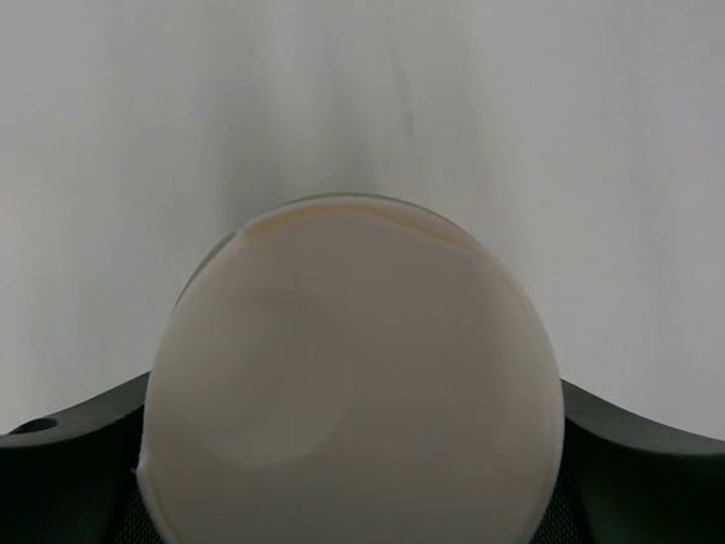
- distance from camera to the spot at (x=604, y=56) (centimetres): 21.7
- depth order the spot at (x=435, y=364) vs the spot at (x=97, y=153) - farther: spot at (x=97, y=153)
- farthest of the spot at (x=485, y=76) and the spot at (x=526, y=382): spot at (x=485, y=76)
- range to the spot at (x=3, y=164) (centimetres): 19.8
